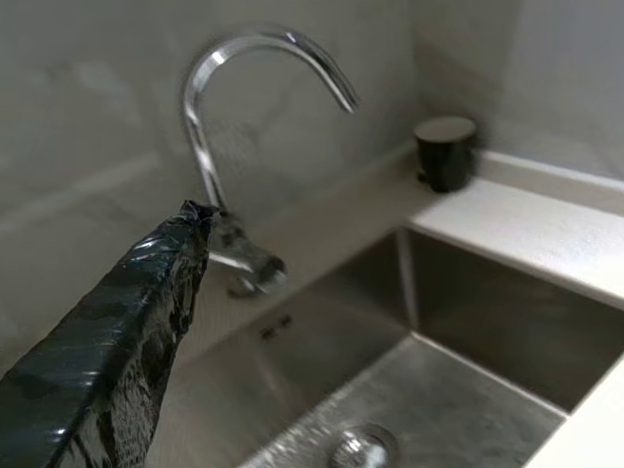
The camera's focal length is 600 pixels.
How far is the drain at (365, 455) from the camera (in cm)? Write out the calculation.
Real span ≈ 9.6 cm
Endpoints: (327, 453), (397, 458)
Apparent span = √((397 - 327)² + (458 - 453)²) = 70 px
Depth = focal length · real span / apparent span = 600 · 9.6 / 70 = 82.3 cm
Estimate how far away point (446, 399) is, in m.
0.864
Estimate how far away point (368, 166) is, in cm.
95.8
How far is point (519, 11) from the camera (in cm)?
77.4
